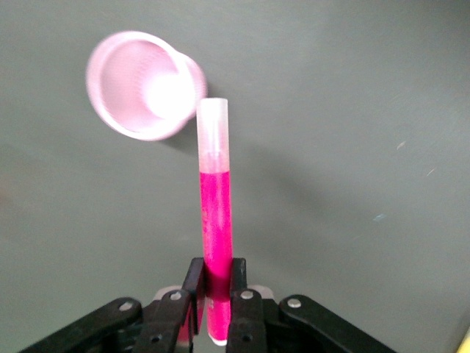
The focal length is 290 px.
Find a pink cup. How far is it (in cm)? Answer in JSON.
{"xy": [145, 88], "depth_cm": 33.3}
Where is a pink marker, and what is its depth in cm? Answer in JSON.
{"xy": [213, 115], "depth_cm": 14.0}
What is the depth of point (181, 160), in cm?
36.8
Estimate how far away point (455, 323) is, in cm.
42.5
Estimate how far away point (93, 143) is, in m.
0.368
